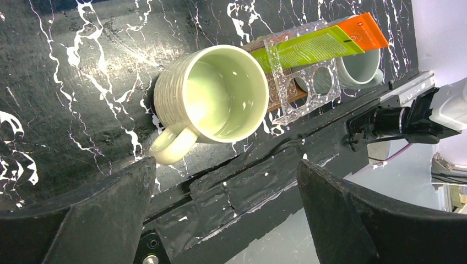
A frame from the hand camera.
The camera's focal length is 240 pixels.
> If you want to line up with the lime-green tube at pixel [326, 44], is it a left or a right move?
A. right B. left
A
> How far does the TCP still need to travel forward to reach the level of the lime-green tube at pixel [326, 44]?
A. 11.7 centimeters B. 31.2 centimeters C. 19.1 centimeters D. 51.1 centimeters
A
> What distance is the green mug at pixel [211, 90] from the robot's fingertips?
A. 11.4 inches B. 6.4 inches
B
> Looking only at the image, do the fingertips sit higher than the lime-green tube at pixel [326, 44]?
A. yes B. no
B
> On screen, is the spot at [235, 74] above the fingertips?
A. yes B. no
A
